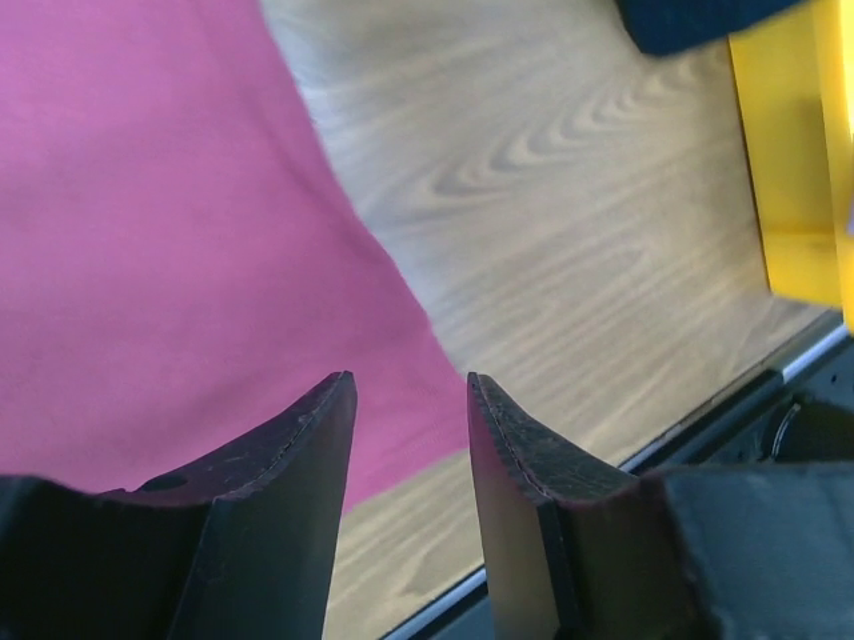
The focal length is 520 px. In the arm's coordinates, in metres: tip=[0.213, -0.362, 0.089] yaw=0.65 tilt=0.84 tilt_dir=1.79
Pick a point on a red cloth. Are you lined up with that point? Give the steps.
Red cloth: pixel (194, 272)
Spot straight below the gripper: (339, 343)
Gap right in the picture: about -0.053 m
Gap up in the picture: about 0.031 m
Picture right, in the arm's axes = (cos(yaw), sin(yaw)) = (cos(0.65), sin(0.65)) = (0.796, 0.605)
Picture up, in the arm's axes = (-sin(yaw), cos(yaw)) = (-0.605, 0.796)
Move = gap right * picture right + gap up * picture up = -0.053 * (0.796, 0.605) + 0.031 * (-0.605, 0.796) = (-0.061, -0.007) m
New position = tip + move = (0.213, -0.362) + (-0.061, -0.007) = (0.152, -0.369) m
Distance to move = sqrt((-0.061)^2 + (-0.007)^2) = 0.061 m
Lined up (within 0.02 m)? 0.061 >= 0.02, so no
